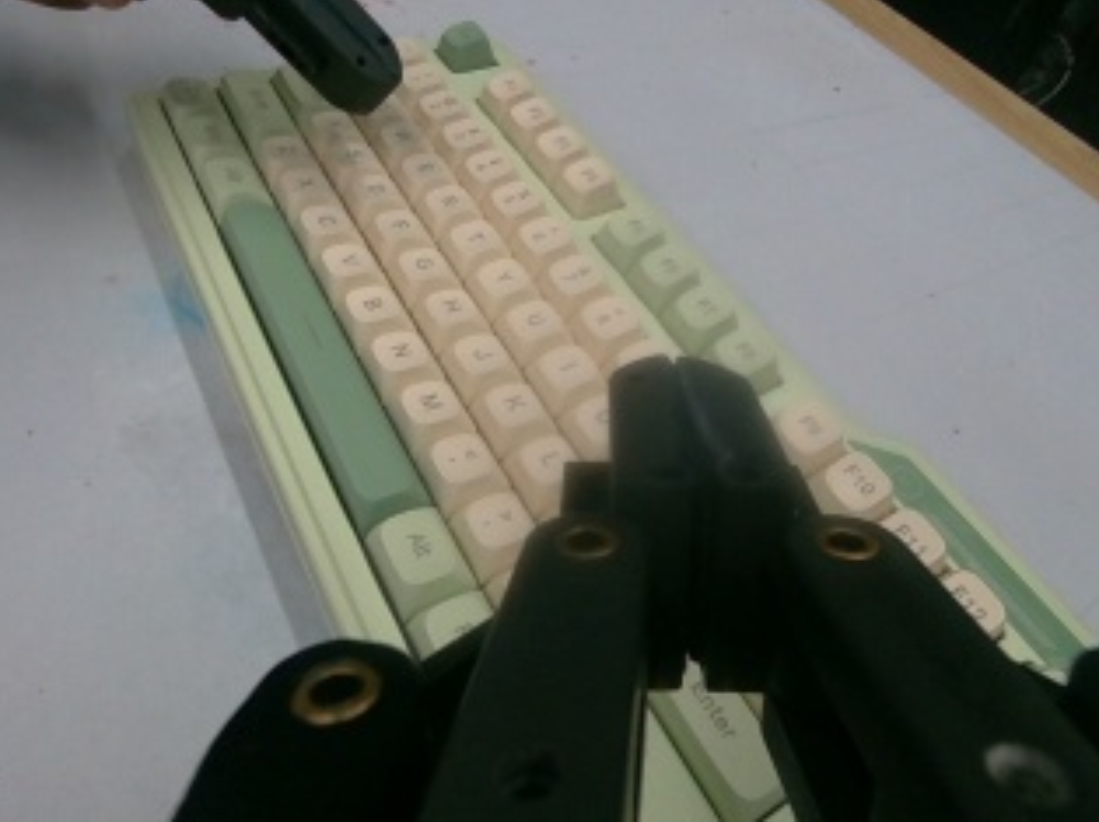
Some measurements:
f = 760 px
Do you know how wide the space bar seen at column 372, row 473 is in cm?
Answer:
1.7
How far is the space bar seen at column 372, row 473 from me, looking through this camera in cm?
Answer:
17.9
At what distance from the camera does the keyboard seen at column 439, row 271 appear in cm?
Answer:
22.2
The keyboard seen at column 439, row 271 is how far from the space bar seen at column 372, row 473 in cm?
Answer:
7.0
